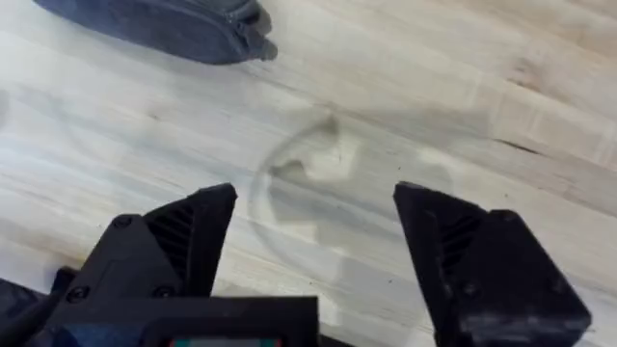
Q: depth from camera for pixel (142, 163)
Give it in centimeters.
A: 38.6
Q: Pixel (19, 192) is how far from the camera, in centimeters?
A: 39.4
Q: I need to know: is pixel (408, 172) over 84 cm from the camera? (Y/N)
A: N
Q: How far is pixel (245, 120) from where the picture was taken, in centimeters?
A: 37.7
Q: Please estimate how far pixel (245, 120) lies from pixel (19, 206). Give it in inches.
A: 10.8
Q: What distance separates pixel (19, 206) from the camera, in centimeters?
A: 39.6
